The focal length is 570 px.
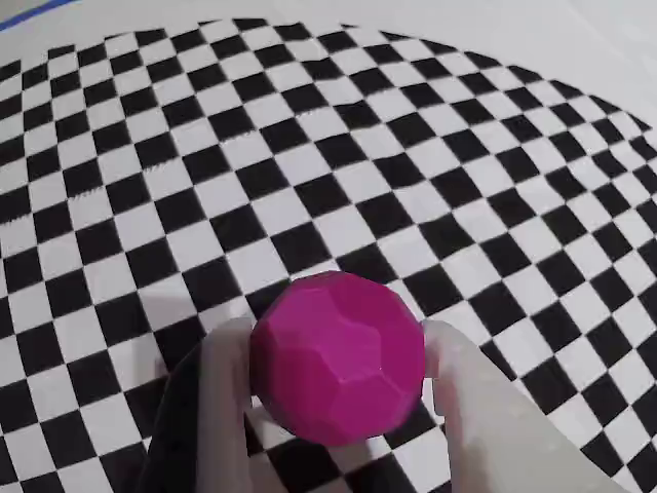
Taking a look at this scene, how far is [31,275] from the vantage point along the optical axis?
0.203 metres

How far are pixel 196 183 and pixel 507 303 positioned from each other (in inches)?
5.78

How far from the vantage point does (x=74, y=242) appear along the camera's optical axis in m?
0.217

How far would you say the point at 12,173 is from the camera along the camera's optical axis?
0.758 ft

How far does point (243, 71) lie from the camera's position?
0.291m

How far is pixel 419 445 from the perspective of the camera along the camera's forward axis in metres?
0.192

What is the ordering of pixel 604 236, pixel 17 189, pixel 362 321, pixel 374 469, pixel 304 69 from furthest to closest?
pixel 304 69
pixel 604 236
pixel 17 189
pixel 374 469
pixel 362 321

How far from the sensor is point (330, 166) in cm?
26.0

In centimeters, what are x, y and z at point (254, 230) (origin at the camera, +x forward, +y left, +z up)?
(23.4, 4.8, 0.5)

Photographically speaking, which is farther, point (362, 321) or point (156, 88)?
point (156, 88)

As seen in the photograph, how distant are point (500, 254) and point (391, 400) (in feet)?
0.492

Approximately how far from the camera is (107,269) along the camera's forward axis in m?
0.213

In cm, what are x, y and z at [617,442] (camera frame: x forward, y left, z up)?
(20.0, -10.4, -8.4)

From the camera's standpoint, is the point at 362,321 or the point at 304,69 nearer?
the point at 362,321

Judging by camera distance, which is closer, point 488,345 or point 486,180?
point 488,345

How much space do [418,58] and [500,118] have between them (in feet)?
0.208

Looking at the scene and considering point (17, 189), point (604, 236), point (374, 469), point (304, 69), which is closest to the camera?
point (374, 469)

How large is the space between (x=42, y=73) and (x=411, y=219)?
0.240 meters

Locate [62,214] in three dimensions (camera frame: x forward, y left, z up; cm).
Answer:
(22.3, 14.1, 1.3)

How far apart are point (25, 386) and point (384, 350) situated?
159 millimetres

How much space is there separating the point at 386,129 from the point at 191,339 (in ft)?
0.467

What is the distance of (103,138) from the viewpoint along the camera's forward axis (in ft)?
0.827

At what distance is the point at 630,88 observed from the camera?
34.6 centimetres
